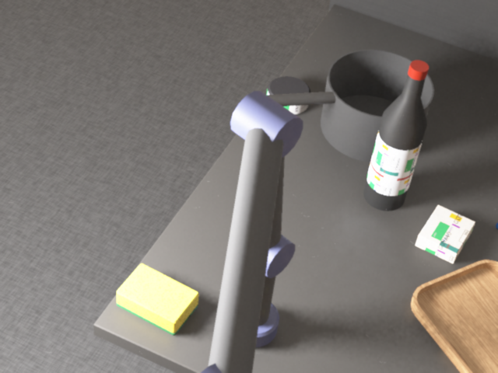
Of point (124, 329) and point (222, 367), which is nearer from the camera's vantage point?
point (222, 367)

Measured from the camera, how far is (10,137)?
9.385 ft

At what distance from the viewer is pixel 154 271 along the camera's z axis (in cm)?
156.4

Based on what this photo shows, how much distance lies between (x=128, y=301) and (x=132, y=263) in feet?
3.45

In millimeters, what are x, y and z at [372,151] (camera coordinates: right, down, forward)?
(229, -66, 1818)

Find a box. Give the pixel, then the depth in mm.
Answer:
[445,234], 1689 mm

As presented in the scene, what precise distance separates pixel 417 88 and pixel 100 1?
2.01 m

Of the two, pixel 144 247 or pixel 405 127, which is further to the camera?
pixel 144 247

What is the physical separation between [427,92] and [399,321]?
1.611ft

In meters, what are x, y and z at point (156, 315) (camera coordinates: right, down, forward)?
(-0.143, 0.199, 1.511)

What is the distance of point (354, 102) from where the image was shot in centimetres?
195.2

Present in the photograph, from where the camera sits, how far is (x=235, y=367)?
1014 millimetres

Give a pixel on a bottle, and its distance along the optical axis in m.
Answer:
(398, 144), 1.639 m

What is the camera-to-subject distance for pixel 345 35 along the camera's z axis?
83.20 inches

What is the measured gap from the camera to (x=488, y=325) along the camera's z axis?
1589 millimetres

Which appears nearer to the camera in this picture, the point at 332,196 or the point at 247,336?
the point at 247,336

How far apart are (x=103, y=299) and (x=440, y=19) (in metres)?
1.08

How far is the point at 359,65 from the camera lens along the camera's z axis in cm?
191.4

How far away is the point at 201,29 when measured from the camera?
3.31 m
